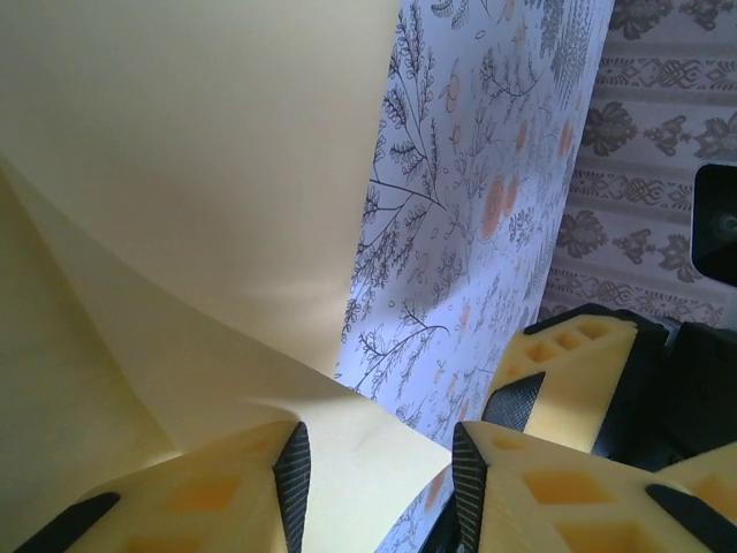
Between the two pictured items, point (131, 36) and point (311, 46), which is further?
point (311, 46)

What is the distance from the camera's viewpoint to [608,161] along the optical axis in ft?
1.903

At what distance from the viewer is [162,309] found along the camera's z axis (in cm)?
8.1

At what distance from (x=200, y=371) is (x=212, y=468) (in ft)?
0.086

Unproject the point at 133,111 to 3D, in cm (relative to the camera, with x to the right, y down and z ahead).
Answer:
(-3.7, -2.5, 6.8)

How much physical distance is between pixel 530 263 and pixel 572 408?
0.989 feet

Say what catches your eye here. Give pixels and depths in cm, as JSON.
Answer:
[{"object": "paper", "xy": [173, 173], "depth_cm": 7.6}]

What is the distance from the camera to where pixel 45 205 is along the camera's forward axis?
0.061m

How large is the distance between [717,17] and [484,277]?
0.479 m

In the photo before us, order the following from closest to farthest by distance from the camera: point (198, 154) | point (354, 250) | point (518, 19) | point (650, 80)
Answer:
point (198, 154), point (354, 250), point (518, 19), point (650, 80)

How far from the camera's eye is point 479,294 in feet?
0.950

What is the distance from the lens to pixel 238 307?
0.325 feet

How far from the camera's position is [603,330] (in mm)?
160

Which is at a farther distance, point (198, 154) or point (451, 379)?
point (451, 379)

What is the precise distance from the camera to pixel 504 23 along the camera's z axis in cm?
20.2

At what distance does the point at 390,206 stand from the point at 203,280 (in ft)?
0.254

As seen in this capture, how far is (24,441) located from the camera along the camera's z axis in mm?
66

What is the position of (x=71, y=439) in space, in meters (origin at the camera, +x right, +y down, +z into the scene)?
(-0.049, 0.027, 0.073)
